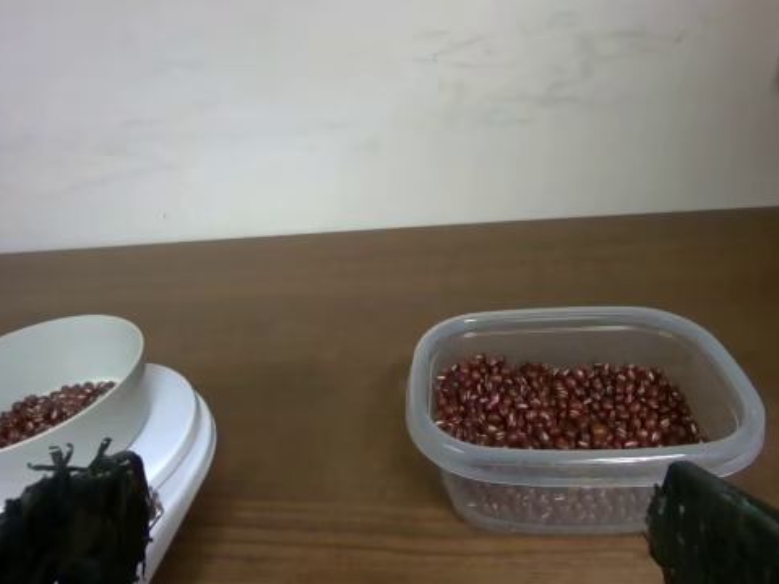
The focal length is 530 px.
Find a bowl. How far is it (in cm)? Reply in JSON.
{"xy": [536, 492], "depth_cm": 24.0}
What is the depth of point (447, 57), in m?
0.535
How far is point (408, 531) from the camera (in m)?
0.276
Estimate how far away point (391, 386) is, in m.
0.381
